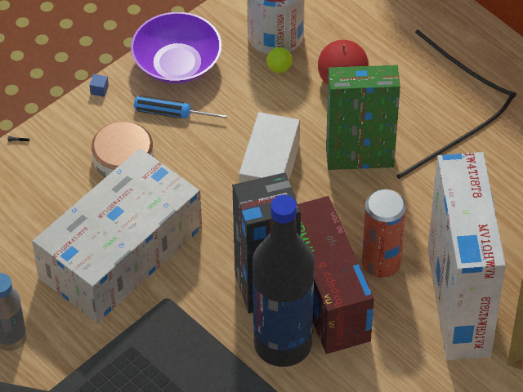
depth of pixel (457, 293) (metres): 2.48
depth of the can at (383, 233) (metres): 2.60
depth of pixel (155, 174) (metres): 2.68
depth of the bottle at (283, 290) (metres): 2.46
